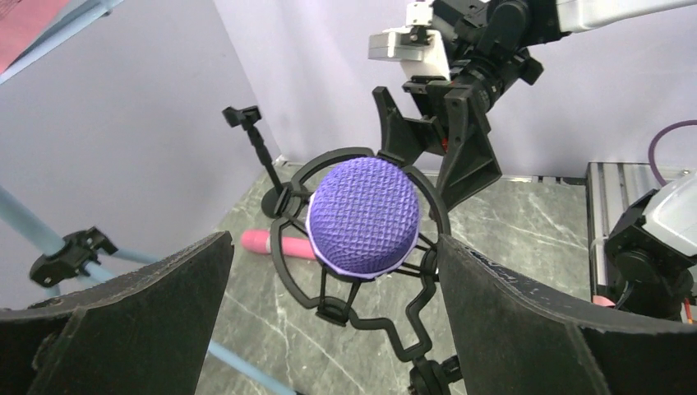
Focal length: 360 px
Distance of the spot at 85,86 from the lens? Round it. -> About 55 centimeters from the camera.
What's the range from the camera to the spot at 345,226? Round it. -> I'd estimate 14 centimeters.
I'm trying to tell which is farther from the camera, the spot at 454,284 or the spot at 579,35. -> That's the spot at 579,35.
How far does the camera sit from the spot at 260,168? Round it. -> 91 centimeters or so.
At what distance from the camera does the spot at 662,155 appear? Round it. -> Looks like 59 centimeters.
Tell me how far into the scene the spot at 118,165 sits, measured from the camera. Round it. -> Roughly 60 centimeters.
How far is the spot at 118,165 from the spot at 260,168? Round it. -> It's about 35 centimeters.
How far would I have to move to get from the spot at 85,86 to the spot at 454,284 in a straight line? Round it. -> Estimated: 65 centimeters.
